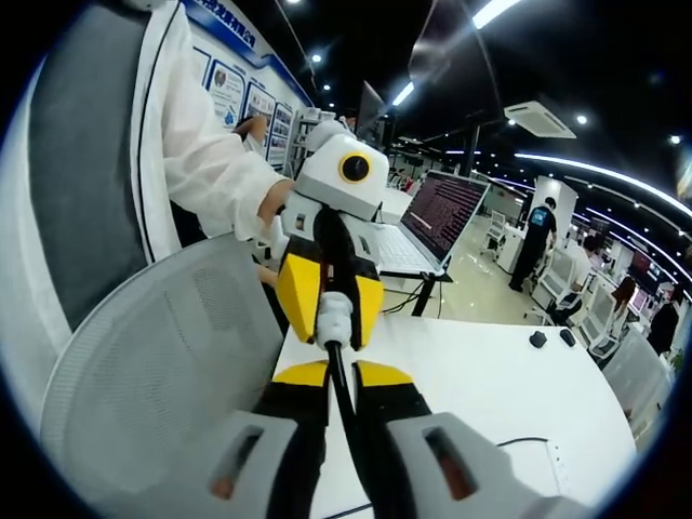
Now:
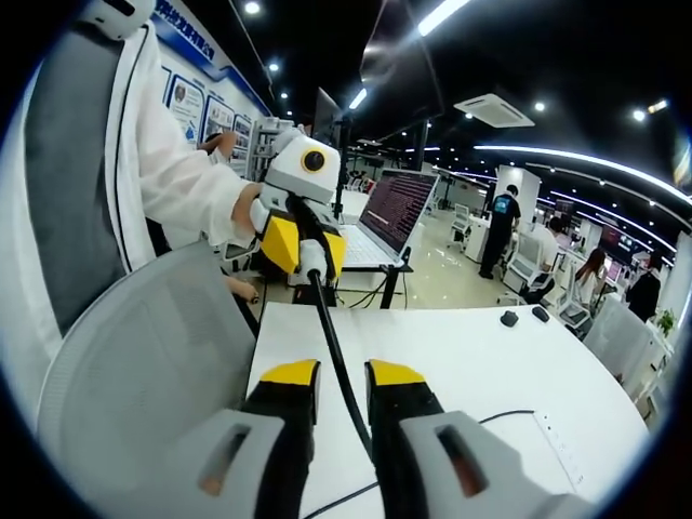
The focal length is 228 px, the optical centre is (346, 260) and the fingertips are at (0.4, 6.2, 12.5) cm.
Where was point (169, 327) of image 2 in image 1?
[190, 319]
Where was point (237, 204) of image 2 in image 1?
[264, 203]
